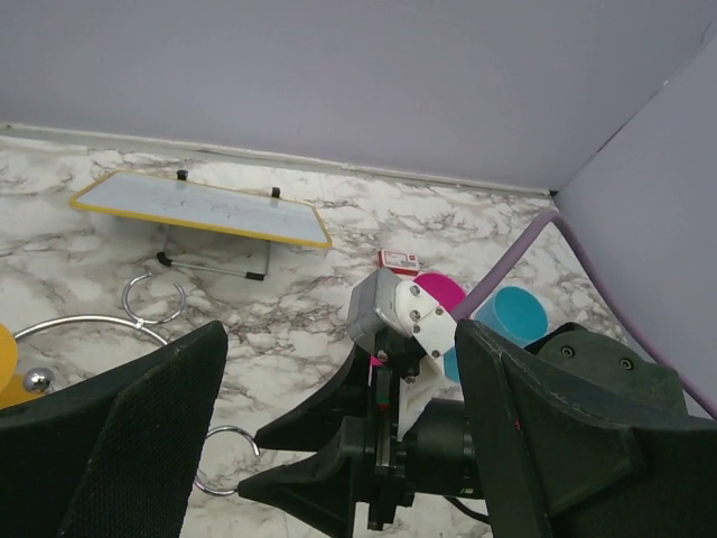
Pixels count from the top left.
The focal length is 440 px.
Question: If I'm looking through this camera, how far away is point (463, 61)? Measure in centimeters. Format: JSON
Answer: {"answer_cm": 72.6}

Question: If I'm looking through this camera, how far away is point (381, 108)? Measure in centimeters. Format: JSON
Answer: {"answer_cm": 77.7}

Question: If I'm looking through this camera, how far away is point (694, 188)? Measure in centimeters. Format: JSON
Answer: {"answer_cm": 80.7}

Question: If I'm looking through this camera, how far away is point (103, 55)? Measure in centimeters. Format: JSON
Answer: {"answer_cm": 61.0}

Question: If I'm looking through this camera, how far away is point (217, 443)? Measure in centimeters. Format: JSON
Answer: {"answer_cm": 51.6}

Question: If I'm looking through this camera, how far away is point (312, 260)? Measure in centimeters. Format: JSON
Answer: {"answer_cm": 70.8}

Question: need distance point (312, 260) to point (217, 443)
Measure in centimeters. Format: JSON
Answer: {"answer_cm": 30.7}

